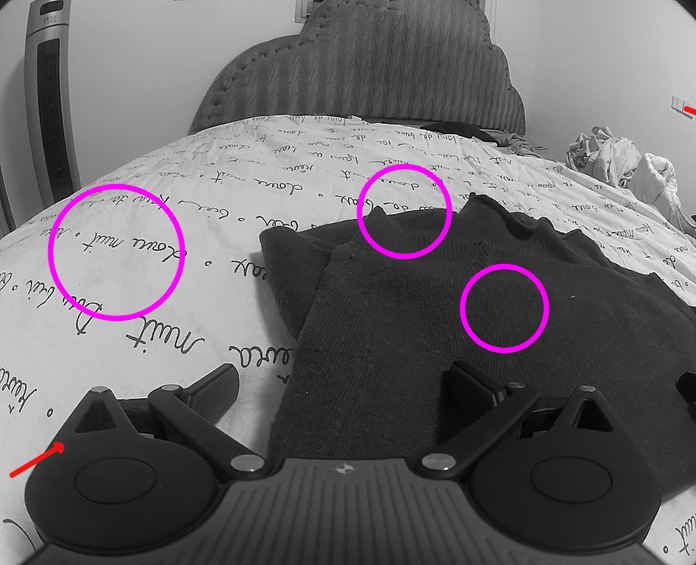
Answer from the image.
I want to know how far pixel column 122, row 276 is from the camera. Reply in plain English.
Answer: 17.1 cm from the camera.
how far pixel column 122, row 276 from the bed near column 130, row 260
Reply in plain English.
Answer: Around 1.7 cm.
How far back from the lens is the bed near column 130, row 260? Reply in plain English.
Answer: 18.4 cm or so.
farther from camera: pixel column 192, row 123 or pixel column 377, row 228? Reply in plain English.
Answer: The farther one is pixel column 192, row 123.
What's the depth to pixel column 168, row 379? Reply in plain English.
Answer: Roughly 12.8 cm.
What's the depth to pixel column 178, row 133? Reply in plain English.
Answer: About 88.1 cm from the camera.
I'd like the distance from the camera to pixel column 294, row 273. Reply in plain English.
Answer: I'd say 17.3 cm.
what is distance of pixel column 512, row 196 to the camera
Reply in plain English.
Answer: Close to 39.5 cm.
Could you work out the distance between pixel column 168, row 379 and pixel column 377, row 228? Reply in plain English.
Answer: That's roughly 16.6 cm.
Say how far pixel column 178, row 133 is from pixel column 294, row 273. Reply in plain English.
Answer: I get 100.8 cm.
